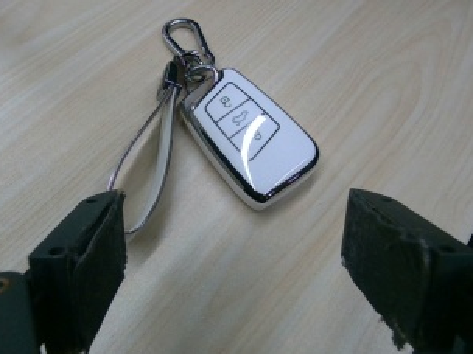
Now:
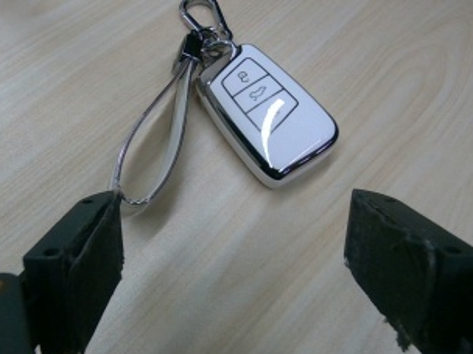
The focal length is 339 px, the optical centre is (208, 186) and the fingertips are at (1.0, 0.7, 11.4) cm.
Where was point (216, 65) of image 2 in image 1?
[200, 90]
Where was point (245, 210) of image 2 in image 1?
[231, 233]
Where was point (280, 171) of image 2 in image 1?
[264, 194]
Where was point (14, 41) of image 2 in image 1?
[0, 70]
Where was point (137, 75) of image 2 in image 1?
[123, 100]
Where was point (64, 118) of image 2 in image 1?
[52, 147]
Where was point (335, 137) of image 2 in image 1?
[316, 158]
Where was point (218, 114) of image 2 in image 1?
[203, 139]
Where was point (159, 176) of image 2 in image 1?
[148, 202]
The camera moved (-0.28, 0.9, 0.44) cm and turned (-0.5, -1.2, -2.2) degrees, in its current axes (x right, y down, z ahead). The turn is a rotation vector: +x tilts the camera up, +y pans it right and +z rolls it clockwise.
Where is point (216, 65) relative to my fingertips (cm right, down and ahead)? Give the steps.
Match in image 1: (200, 90)
Lens distortion: small
Corrected for the turn = (200, 90) rotated by (0.5, 1.2, 2.2) degrees = (211, 87)
Disparity in y = 87 - 65 = 22 px
Pixels from centre = 87 - 186 = -99 px
Depth = (focal length · move down - pixels from centre · move ahead) / disparity = (339 · 0.9 - (-99) · 0.44) / 22 = (305.1 - (-43.56)) / 22 = 348.66 / 22 = 15.8 cm
Right of the camera = (x - centre x) · depth / focal length = (216 - 208) · 15.8 / 339 = 0.4 cm
Down from the camera = (y - centre y) · depth / focal length = (65 - 186) · 15.8 / 339 = -5.6 cm
From the fingertips = (right, down, depth) - fingertips = (0.4, -5.6, 15.8) - (1.0, 0.7, 11.4) = (-0.6, -6.3, 4.4) cm
Between the fingers? no
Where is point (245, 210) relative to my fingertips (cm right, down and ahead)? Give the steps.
Match in image 1: (231, 233)
Lens distortion: small
Corrected for the turn = (231, 233) rotated by (0.5, 1.2, 2.2) degrees = (236, 231)
Disparity in y = 231 - 210 = 21 px
Pixels from centre = 231 - 186 = 45 px
Depth = (focal length · move down - pixels from centre · move ahead) / disparity = (339 · 0.9 - 45 · 0.44) / 21 = (305.1 - 19.8) / 21 = 285.3 / 21 = 13.6 cm
Right of the camera = (x - centre x) · depth / focal length = (245 - 208) · 13.6 / 339 = 1.5 cm
Down from the camera = (y - centre y) · depth / focal length = (210 - 186) · 13.6 / 339 = 1.0 cm
From the fingertips = (right, down, depth) - fingertips = (1.5, 1.0, 13.6) - (1.0, 0.7, 11.4) = (0.5, 0.3, 2.2) cm
Between the fingers? no
